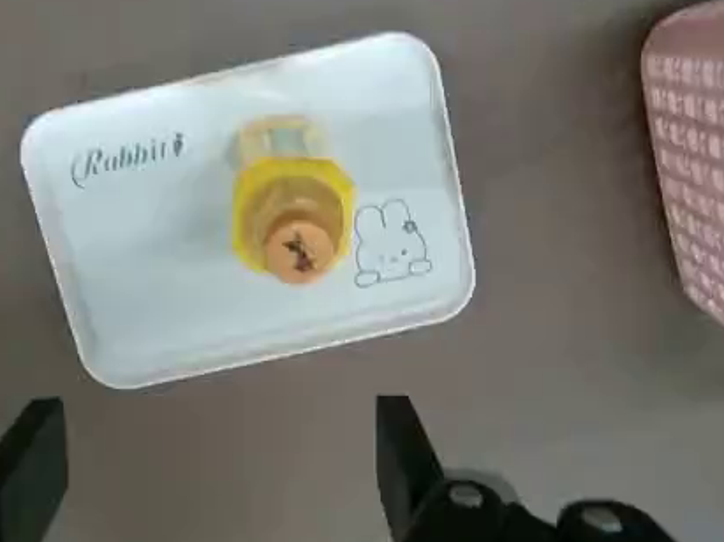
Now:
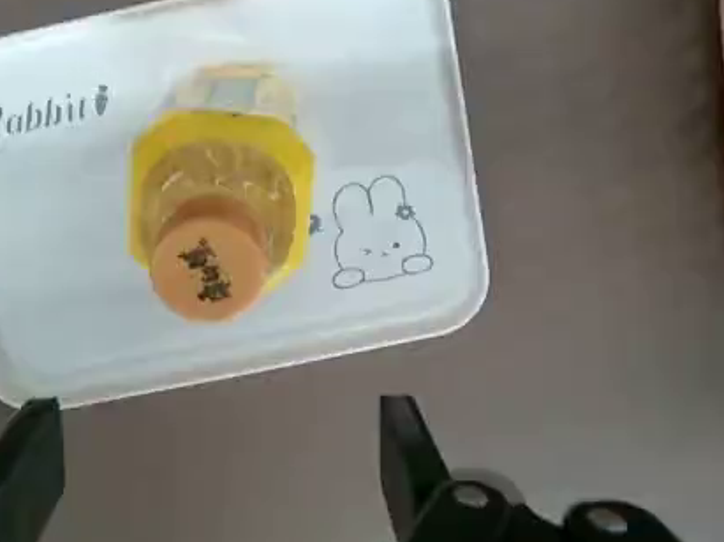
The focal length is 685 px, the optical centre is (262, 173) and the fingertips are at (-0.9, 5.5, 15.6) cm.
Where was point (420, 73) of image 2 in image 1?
[419, 121]
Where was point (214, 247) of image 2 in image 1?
[304, 239]
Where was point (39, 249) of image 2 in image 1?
[128, 259]
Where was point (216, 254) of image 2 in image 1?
[305, 244]
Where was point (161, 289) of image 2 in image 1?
[271, 267]
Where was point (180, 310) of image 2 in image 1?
[283, 278]
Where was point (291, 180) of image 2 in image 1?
[342, 200]
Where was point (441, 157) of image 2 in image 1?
[436, 184]
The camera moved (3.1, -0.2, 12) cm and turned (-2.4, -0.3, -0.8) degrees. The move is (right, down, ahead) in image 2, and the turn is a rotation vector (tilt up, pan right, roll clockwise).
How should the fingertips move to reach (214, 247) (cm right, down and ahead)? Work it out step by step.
Match in image 1: (304, 239)
Lens distortion: small
Corrected for the turn = (304, 239) rotated by (2.4, 0.3, 0.8) degrees = (307, 211)
Shift in x = 307 - 214 = 93 px
Pixels from centre = 307 - 262 = 45 px
Depth = (focal length * move right - pixels from centre * move ahead) / shift = (685 * 3.1 - 45 * 12) / 93 = (2123.5 - 540) / 93 = 1583.5 / 93 = 17.0 cm
Right of the camera = (x - centre x) * depth / focal length = (214 - 262) * 17.0 / 685 = -1.2 cm
Down from the camera = (y - centre y) * depth / focal length = (247 - 173) * 17.0 / 685 = 1.8 cm
From the fingertips = (right, down, depth) - fingertips = (-1.2, 1.8, 17.0) - (-0.9, 5.5, 15.6) = (-0.3, -3.7, 1.4) cm
Between the fingers? no
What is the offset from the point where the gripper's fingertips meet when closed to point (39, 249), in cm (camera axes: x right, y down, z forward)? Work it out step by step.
Match in image 1: (128, 259)
Lens distortion: small
Corrected for the turn = (128, 259) rotated by (2.4, 0.3, 0.8) degrees = (131, 228)
Shift in x = 131 - 39 = 92 px
Pixels from centre = 131 - 262 = -131 px
Depth = (focal length * move right - pixels from centre * move ahead) / shift = (685 * 3.1 - (-131) * 12) / 92 = (2123.5 - (-1572)) / 92 = 3695.5 / 92 = 40.2 cm
Right of the camera = (x - centre x) * depth / focal length = (39 - 262) * 40.2 / 685 = -13.1 cm
Down from the camera = (y - centre y) * depth / focal length = (249 - 173) * 40.2 / 685 = 4.5 cm
From the fingertips = (right, down, depth) - fingertips = (-13.1, 4.5, 40.2) - (-0.9, 5.5, 15.6) = (-12.2, -1.0, 24.6) cm
Between the fingers? no
